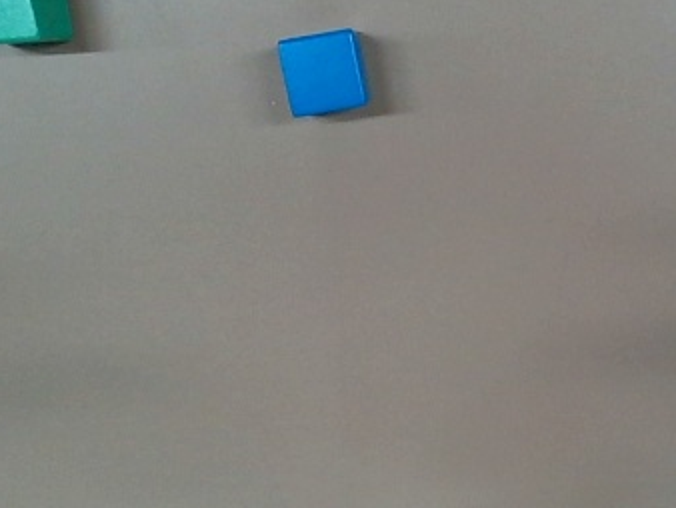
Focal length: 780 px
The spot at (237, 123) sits 58.2 cm from the camera.
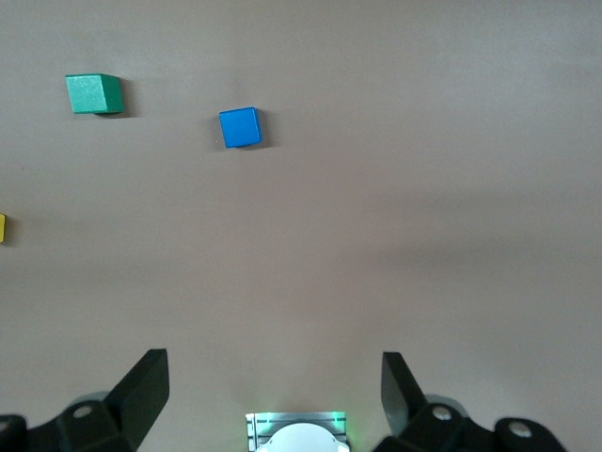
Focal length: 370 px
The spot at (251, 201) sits 58.6 cm from the camera.
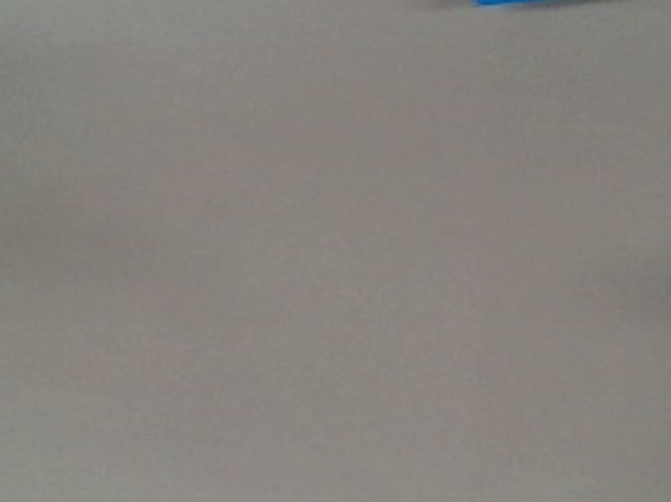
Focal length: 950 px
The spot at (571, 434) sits 55.3 cm from the camera.
